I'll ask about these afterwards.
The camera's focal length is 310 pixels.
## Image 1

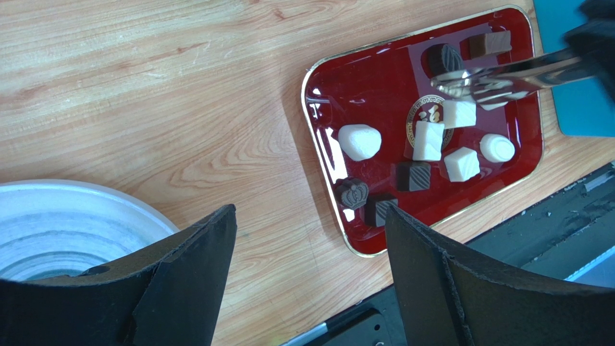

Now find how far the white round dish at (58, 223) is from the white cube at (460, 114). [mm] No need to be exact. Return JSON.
{"answer_mm": 316}
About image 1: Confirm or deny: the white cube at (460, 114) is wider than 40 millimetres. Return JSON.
{"answer": false}
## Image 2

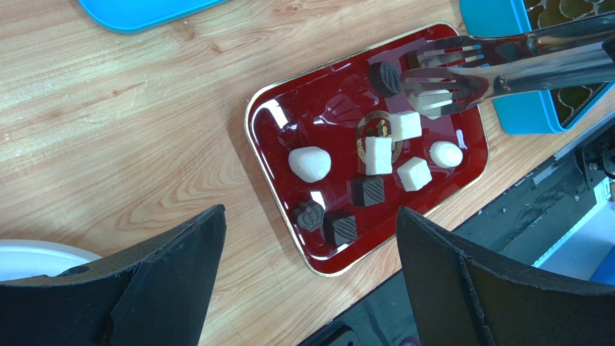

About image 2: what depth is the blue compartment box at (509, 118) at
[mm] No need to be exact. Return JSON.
{"answer_mm": 360}
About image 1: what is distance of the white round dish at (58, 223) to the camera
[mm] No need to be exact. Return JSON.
{"answer_mm": 194}
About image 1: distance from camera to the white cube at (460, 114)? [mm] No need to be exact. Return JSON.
{"answer_mm": 278}
